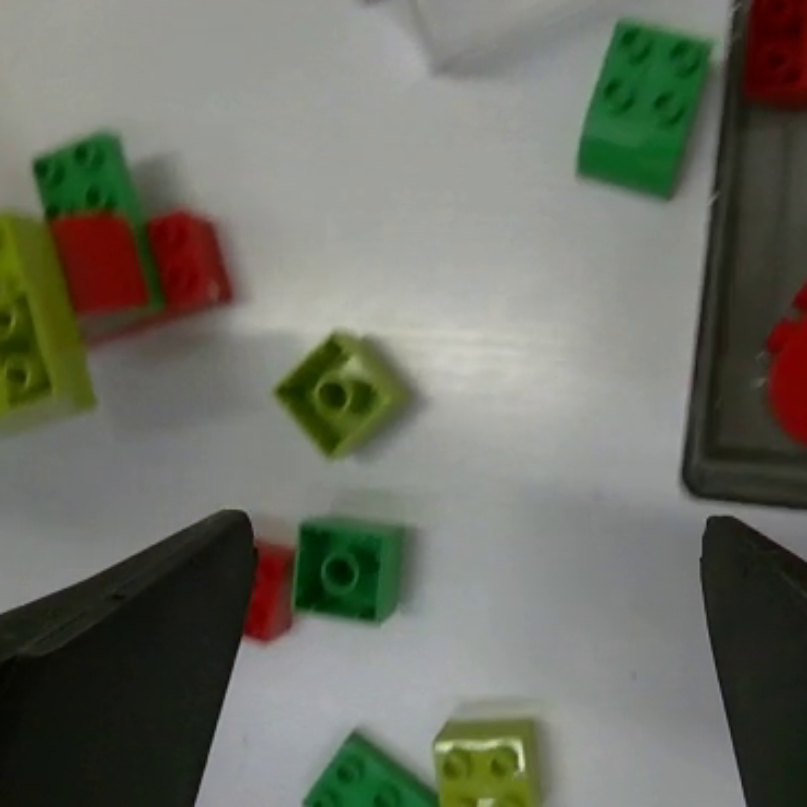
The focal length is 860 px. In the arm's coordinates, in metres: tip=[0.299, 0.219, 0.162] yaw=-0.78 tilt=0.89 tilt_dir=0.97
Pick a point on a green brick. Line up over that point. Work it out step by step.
Green brick: pixel (364, 797)
Where the gripper would land: (588, 480)
Gap right in the image ≈ -0.078 m
Gap up in the image ≈ -0.113 m
Image right, in the arm's axes = (cos(yaw), sin(yaw)) = (cos(-0.78), sin(-0.78)) = (0.711, -0.703)
Image up, in the arm's axes = (-sin(yaw), cos(yaw)) = (0.703, 0.711)
Move = gap right · image right + gap up · image up = -0.078 · (0.711, -0.703) + (-0.113) · (0.703, 0.711) = (-0.135, -0.026) m
Goal = tip + move = (0.299, 0.219) + (-0.135, -0.026) = (0.164, 0.193) m
Length of the move = √((-0.135)² + (-0.026)²) = 0.137 m
Already lined up (within 0.02 m)? 0.137 ≥ 0.02, so no
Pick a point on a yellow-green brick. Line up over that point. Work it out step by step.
Yellow-green brick: pixel (484, 757)
Where the gripper would land: (588, 480)
Gap right in the image ≈ -0.032 m
Gap up in the image ≈ -0.092 m
Image right, in the arm's axes = (cos(yaw), sin(yaw)) = (cos(-0.78), sin(-0.78)) = (0.711, -0.703)
Image up, in the arm's axes = (-sin(yaw), cos(yaw)) = (0.703, 0.711)
Move = gap right · image right + gap up · image up = -0.032 · (0.711, -0.703) + (-0.092) · (0.703, 0.711) = (-0.087, -0.043) m
Goal = tip + move = (0.299, 0.219) + (-0.087, -0.043) = (0.212, 0.176) m
Length of the move = √((-0.087)² + (-0.043)²) = 0.097 m
Already lined up (within 0.02 m)? 0.097 ≥ 0.02, so no
